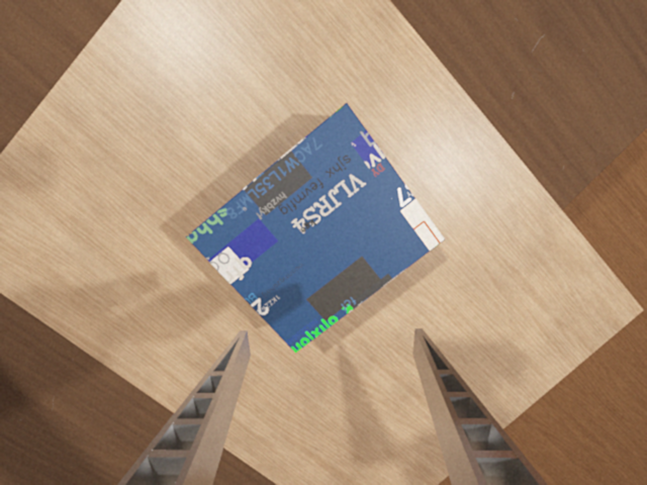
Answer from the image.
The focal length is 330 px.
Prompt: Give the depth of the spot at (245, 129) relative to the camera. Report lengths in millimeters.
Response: About 276 millimeters.

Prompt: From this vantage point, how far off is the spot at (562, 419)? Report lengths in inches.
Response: About 45.1 inches.

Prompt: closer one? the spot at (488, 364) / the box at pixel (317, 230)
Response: The box at pixel (317, 230).

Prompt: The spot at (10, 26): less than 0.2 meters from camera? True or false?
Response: False.

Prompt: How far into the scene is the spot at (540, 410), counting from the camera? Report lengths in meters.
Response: About 1.129 meters.

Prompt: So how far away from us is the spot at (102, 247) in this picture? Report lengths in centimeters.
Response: About 29.0 centimeters.

